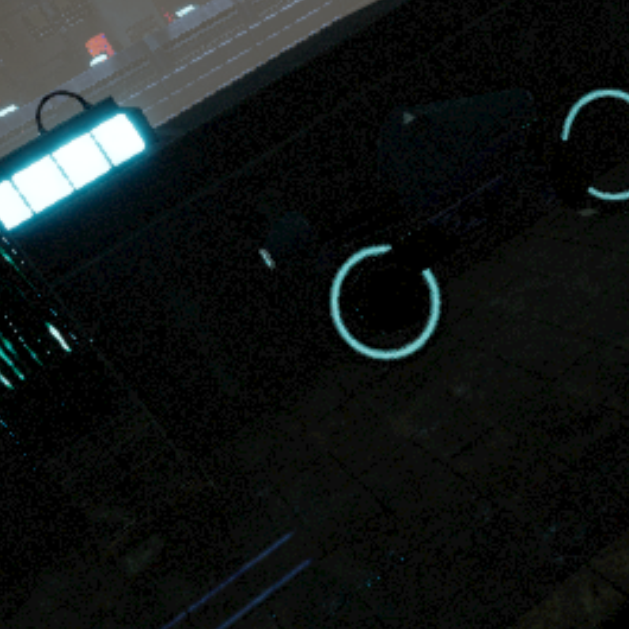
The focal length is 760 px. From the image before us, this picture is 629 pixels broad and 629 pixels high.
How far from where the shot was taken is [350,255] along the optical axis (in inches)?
205

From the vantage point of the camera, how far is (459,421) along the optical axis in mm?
4567

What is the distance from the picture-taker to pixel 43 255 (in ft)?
16.9

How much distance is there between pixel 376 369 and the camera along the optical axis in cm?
559

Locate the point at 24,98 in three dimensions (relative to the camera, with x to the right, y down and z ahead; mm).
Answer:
(-18607, -13698, 52343)

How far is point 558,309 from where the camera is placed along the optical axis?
5.08 m

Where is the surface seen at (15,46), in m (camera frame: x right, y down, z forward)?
(-19.59, -17.42, 53.73)

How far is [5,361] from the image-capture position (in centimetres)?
466

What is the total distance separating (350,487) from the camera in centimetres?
453

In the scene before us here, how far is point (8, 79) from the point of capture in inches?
2042

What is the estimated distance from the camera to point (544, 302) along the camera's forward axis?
207 inches

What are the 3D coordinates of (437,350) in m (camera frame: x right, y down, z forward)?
(0.90, 0.28, 5.40)
